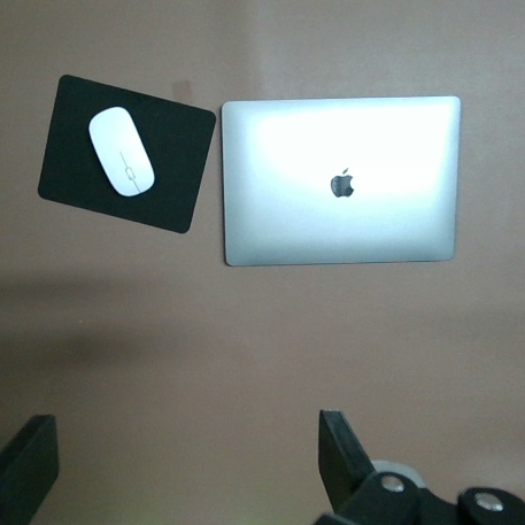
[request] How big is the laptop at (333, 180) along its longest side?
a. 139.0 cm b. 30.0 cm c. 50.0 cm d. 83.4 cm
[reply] b. 30.0 cm
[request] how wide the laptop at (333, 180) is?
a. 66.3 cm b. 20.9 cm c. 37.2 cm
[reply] b. 20.9 cm
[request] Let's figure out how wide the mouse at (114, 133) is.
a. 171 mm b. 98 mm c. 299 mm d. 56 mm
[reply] d. 56 mm
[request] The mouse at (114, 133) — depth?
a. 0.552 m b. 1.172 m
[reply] a. 0.552 m
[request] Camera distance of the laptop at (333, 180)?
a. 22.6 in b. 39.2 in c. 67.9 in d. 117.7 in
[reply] a. 22.6 in
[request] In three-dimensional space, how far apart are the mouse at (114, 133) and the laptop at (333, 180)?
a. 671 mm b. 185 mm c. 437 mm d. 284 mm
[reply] d. 284 mm
